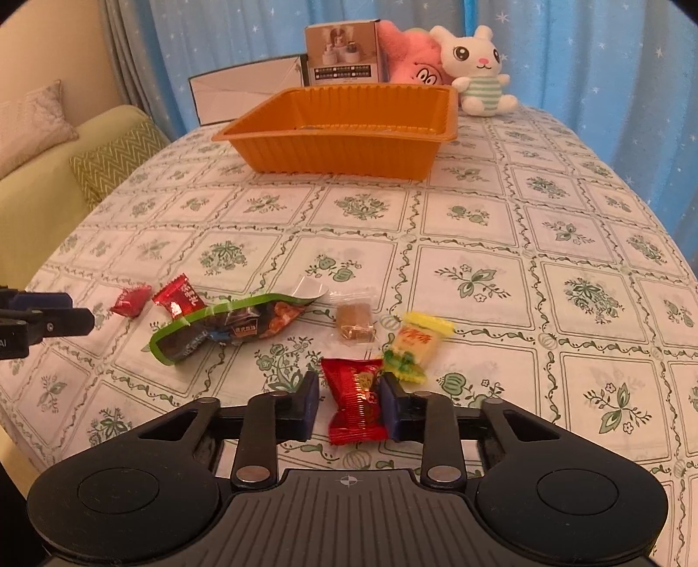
(1) Quick one: depth of the red snack packet near <358, 401>?
A: 904 mm
B: 477 mm
C: 252 mm
D: 133 mm
Solution: D: 133 mm
(2) Quick one: pixel <106, 86> or the orange tray near <349, 131>, which is farther out from the camera?
A: the orange tray near <349, 131>
B: pixel <106, 86>
Solution: B: pixel <106, 86>
(3) Checking: how far is the long green-edged packet near <227, 327> from my camera right now?
A: 88 mm
B: 186 mm
Solution: B: 186 mm
(4) What's nearer the camera in this picture, the yellow candy near <415, 345> or the bench near <567, 244>?
A: the yellow candy
B: the bench
Solution: A: the yellow candy
(5) Which of pixel <90, 224> or pixel <455, 414> is the shorter distance from the camera?
A: pixel <455, 414>
B: pixel <90, 224>
Solution: A: pixel <455, 414>
(6) Please tell me the depth of pixel <591, 103> as seen from the camera.
A: 1014 mm
B: 523 mm
Solution: B: 523 mm
